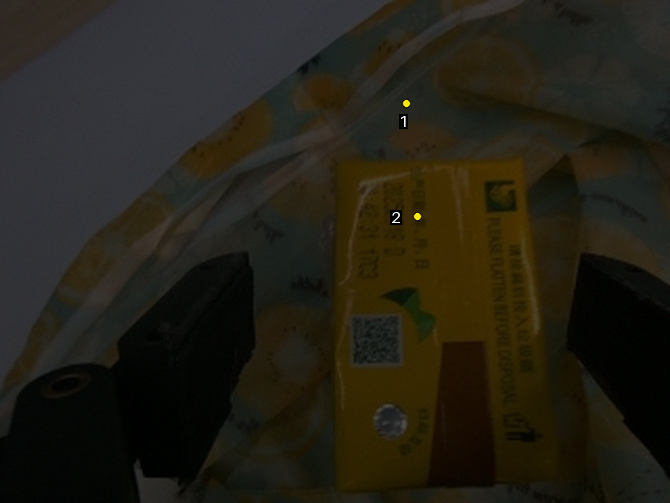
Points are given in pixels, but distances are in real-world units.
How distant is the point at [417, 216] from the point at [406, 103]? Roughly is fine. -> Roughly 13 cm.
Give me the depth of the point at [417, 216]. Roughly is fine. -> About 9 cm.
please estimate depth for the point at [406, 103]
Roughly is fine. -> Approximately 20 cm.
